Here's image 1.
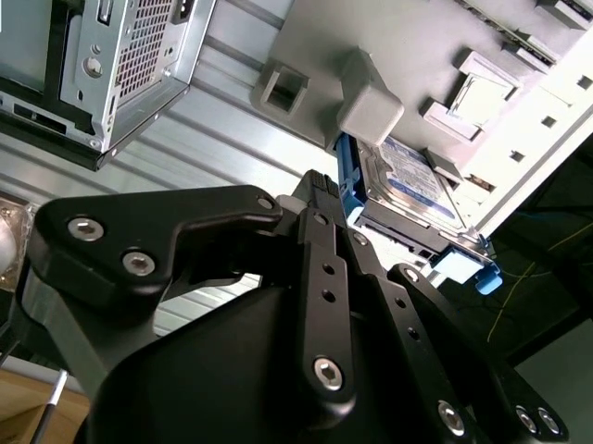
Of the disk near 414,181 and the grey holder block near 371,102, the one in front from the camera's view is the grey holder block.
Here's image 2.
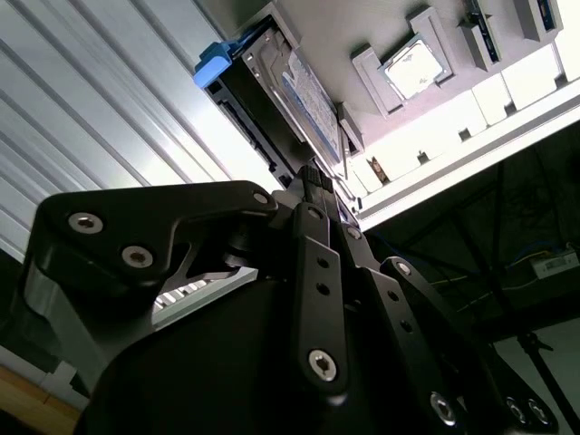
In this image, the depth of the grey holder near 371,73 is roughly 28 centimetres.
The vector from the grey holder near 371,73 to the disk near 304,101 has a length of 10 centimetres.
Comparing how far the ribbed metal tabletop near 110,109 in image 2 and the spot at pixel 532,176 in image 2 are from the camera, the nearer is the ribbed metal tabletop near 110,109 in image 2.
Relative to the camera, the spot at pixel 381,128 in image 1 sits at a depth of 21 centimetres.
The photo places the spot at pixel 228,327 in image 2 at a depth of 7 centimetres.
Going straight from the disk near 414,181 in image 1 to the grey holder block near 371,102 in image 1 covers 10 centimetres.
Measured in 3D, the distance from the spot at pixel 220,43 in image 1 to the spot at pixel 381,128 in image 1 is 19 centimetres.
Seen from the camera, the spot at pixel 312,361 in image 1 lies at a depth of 7 centimetres.
